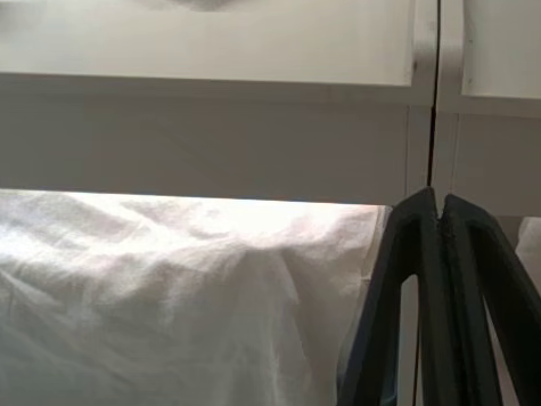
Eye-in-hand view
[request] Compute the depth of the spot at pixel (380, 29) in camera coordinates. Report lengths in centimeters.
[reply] 52.6 centimeters
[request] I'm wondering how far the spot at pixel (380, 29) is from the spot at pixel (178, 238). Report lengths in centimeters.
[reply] 38.7 centimeters
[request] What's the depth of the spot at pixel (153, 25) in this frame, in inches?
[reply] 21.7 inches
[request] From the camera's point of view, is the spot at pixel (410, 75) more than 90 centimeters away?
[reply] no
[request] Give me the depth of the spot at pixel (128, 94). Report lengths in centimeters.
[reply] 50.7 centimeters
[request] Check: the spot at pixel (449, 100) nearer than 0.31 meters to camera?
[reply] no
